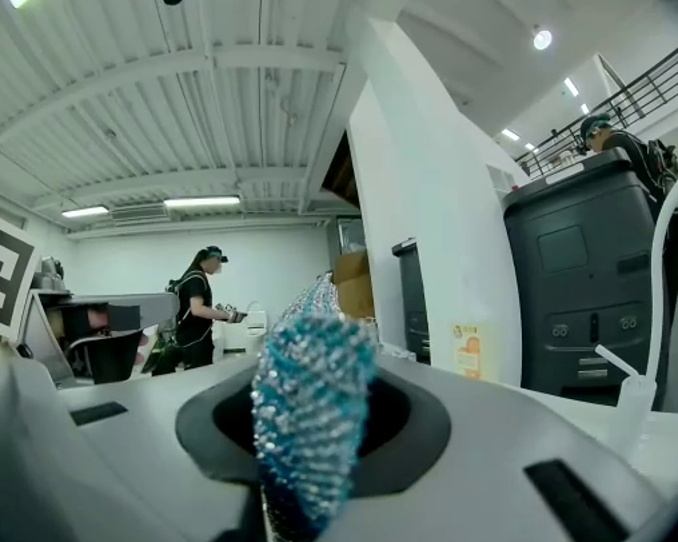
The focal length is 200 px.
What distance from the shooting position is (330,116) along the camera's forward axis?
1542mm

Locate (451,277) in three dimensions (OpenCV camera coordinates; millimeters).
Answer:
(328, 21, 556)

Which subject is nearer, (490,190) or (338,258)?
(490,190)

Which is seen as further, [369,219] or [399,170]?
[369,219]

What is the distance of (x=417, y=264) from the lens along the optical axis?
3.701 ft

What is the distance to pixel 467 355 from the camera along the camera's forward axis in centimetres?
38.5

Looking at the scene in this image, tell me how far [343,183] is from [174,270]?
337.1cm

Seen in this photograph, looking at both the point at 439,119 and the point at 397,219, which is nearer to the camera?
the point at 439,119

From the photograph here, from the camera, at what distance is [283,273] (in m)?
3.743

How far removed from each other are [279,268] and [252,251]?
2.021 feet

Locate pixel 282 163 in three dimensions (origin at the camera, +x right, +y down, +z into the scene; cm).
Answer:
(-77.0, -148.5, 247.6)

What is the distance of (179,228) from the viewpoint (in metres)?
2.981

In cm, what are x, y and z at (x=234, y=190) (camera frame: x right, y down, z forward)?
(-164.4, -126.2, 275.9)

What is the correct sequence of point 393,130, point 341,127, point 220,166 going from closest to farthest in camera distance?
point 393,130 → point 341,127 → point 220,166

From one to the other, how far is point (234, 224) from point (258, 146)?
1.752m

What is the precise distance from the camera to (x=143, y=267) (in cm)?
279.4

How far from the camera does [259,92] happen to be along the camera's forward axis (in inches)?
52.63

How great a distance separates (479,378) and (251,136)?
2.651 meters

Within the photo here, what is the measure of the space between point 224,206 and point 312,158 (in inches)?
82.08

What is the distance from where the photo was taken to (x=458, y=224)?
51.4 centimetres

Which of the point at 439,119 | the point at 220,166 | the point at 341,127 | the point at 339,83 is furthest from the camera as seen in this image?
the point at 220,166

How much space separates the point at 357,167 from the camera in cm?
156.6

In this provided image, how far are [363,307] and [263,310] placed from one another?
2507mm
